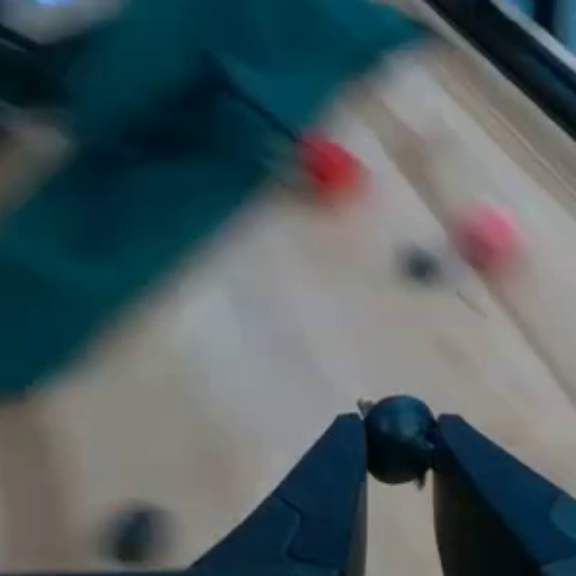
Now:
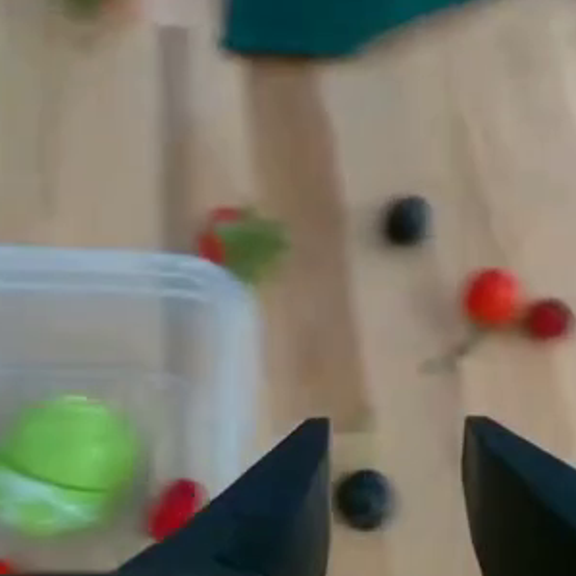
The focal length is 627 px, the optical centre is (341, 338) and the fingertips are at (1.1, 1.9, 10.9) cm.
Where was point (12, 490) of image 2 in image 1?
out of view
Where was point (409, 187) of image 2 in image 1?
[140, 487]
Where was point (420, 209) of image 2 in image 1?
[149, 520]
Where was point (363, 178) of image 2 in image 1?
[97, 481]
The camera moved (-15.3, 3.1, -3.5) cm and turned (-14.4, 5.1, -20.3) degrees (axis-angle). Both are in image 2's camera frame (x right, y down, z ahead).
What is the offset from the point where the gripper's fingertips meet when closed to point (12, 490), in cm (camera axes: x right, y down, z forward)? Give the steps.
Match in image 1: out of view, so can't triangulate
Depth by eye ≈ 21.1 cm
Right of the camera ≈ -11.2 cm
Down from the camera ≈ 5.2 cm
From the fingertips = (right, down, depth) - fingertips = (-11.2, 5.2, 21.1) - (1.1, 1.9, 10.9) = (-12.3, 3.3, 10.2) cm
Between the fingers? no
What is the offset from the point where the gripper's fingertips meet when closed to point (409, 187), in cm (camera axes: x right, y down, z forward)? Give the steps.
Match in image 1: (140, 487)
Lens distortion: small
Without the rotation = (140, 487) rotated by (14.4, -5.1, 20.3) degrees = (68, 242)
Disparity in x = 68 - 409 = -341 px
Pixels from centre = 68 - 341 = -273 px
Depth = (focal length × move right - pixels from centre × move ahead) / disparity = (627 × (-15.3) - (-273) × (-3.5)) / (-341) = (-9593.1 - 955.5) / (-341) = -10548.6 / (-341) = 30.9 cm
Right of the camera = (x - centre x) × depth / focal length = (409 - 341) × 30.9 / 627 = 3.4 cm
Down from the camera = (y - centre y) × depth / focal length = (187 - 338) × 30.9 / 627 = -7.4 cm
From the fingertips = (right, down, depth) - fingertips = (3.4, -7.4, 30.9) - (1.1, 1.9, 10.9) = (2.3, -9.3, 20.0) cm
Between the fingers? no
